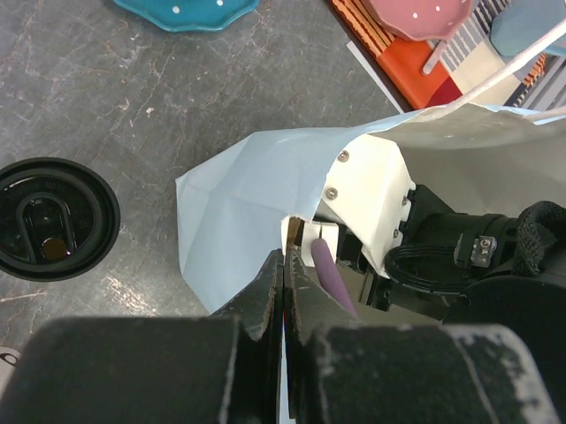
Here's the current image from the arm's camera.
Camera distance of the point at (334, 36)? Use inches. 17 in.
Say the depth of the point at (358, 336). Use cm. 3 cm.
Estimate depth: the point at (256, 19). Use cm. 40 cm.
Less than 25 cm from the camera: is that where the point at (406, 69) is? No.
